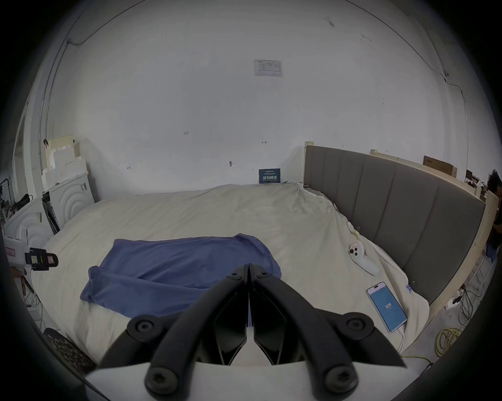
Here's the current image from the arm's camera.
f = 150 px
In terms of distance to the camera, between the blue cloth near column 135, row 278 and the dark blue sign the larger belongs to the dark blue sign.
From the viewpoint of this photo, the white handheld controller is thirty-seven centimetres away.
